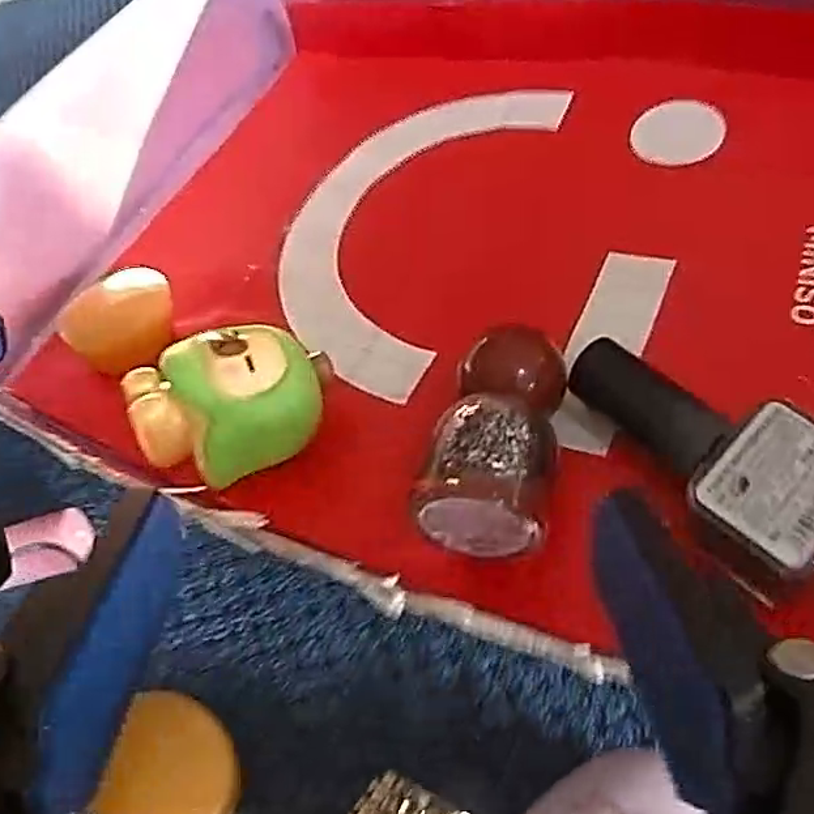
1. From the viewpoint of the camera, is the label to the right or left of the small glitter bottle?
Right.
2. Is the small glitter bottle too wide to fit in a gripper that opens to 6 cm? Answer yes or no.
No.
